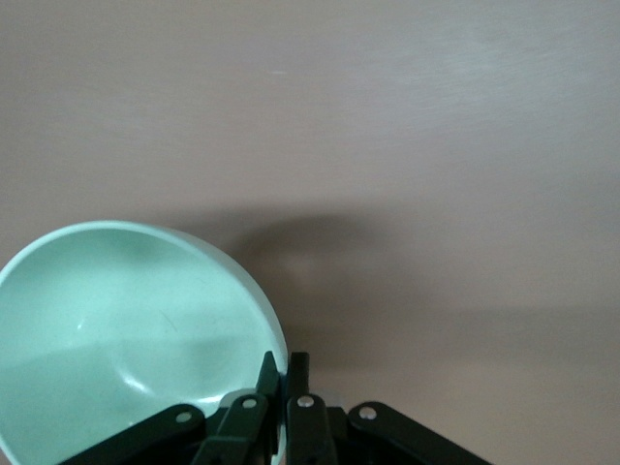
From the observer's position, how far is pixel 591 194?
19.7 centimetres

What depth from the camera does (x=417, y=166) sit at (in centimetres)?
20.7

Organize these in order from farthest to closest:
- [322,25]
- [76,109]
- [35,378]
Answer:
1. [76,109]
2. [322,25]
3. [35,378]

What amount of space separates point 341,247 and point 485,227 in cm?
8.2

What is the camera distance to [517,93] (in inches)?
7.58

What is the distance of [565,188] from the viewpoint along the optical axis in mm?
199

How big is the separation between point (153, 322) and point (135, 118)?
0.403 feet

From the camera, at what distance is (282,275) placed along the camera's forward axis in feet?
0.761

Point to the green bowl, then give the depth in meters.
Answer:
(127, 330), 0.188 meters

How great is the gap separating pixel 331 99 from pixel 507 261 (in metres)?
0.134

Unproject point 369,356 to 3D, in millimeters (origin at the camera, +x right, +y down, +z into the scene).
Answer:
(36, 77, 235)

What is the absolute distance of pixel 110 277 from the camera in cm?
17.5

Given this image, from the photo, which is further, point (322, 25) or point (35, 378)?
point (322, 25)

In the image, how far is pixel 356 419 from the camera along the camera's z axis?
0.350 ft

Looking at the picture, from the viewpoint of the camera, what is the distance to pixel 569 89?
0.619 feet

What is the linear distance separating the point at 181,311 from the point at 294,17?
0.165 meters

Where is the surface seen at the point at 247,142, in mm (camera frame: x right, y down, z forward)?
(-38, -53, 218)

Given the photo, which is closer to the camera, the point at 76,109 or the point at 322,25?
the point at 322,25
